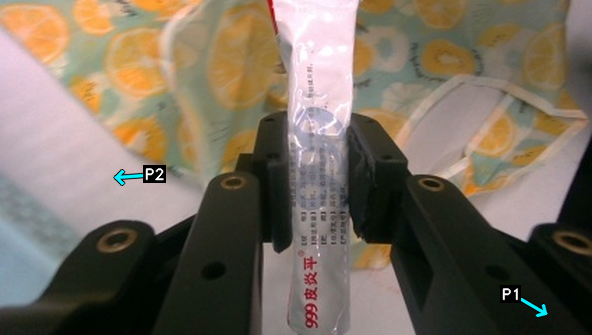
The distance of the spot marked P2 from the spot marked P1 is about 211 millimeters.
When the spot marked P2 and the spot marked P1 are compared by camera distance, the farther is the spot marked P2.
